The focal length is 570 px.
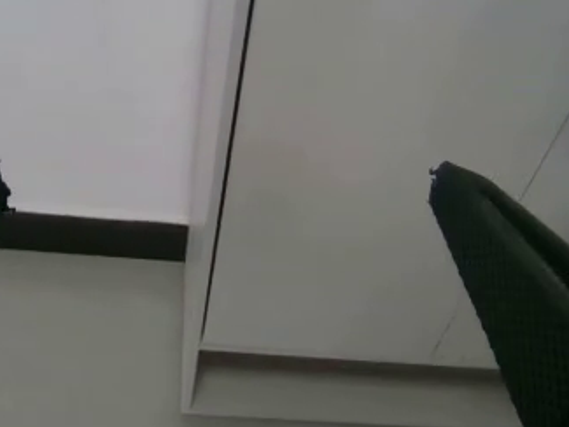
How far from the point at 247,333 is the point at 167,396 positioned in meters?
0.166

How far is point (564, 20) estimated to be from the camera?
1.266ft

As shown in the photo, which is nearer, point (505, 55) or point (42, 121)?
point (505, 55)

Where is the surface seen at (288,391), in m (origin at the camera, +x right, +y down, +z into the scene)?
(0.001, 0.203, 0.666)

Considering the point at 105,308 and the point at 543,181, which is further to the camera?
the point at 105,308

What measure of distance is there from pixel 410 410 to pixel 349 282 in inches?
10.26

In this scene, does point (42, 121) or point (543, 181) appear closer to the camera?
point (543, 181)

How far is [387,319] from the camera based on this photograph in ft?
1.806

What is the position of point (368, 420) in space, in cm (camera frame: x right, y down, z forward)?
(9.0, 23.3, 67.1)

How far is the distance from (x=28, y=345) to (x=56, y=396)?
76 millimetres

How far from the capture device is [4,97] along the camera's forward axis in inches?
23.88

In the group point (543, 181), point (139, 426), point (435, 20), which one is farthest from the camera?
point (139, 426)

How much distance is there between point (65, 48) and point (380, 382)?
0.527 metres

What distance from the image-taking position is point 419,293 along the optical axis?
0.532m

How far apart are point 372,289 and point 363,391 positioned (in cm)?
22.0

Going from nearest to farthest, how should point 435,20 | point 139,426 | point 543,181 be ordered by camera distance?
point 435,20 < point 543,181 < point 139,426

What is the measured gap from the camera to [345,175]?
0.435 meters

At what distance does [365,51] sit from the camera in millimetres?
375

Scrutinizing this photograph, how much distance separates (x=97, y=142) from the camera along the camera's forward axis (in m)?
0.661

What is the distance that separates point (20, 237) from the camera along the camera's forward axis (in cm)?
71.2

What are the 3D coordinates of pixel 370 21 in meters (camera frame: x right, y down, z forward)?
(0.051, -0.118, 0.363)

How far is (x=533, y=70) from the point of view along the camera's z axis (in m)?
0.404

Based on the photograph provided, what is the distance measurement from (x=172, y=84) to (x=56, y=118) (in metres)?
0.143
